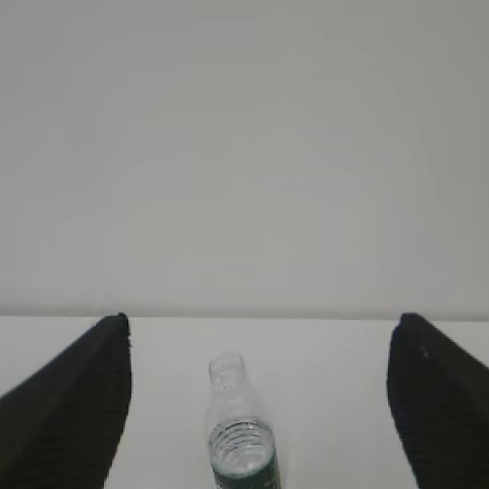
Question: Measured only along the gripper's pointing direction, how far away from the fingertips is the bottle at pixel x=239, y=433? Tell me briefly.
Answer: About 20.8 centimetres, forward only.

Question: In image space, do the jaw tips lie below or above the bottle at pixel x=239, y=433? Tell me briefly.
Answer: In the picture, the jaw tips are above the bottle at pixel x=239, y=433.

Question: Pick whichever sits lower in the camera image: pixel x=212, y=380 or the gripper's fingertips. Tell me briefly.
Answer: Pixel x=212, y=380 is lower in the camera image.

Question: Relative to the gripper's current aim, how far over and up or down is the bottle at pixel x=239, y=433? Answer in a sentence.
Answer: Jog 1.1 centimetres to the left and 25.5 centimetres down.

